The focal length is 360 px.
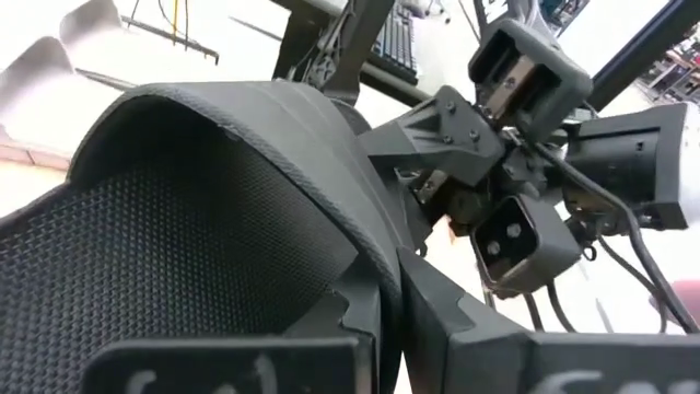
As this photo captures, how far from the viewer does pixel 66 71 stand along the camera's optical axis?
1.017ft

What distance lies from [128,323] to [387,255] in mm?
85

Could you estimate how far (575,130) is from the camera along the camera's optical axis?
226 mm

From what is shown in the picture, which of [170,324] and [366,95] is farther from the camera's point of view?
[366,95]

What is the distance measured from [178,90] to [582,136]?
234 millimetres

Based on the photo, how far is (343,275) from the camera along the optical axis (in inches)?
3.33

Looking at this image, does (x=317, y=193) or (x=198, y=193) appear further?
(x=198, y=193)

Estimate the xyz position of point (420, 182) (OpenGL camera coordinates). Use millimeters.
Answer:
(39, 10, -205)

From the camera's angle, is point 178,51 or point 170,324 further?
point 178,51

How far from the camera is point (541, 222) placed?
18.4 cm

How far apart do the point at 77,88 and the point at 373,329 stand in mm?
375

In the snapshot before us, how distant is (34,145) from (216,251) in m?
0.232

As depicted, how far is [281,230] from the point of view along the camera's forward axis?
14.9 centimetres

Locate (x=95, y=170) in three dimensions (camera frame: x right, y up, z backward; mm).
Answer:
(-82, 10, -112)

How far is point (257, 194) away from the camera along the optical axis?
0.148 meters

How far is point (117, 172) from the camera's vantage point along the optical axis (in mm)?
118

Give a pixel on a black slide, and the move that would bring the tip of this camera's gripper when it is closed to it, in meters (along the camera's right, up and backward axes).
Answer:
(197, 229), offset (-0.068, 0.008, -0.023)

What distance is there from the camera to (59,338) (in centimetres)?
10.0
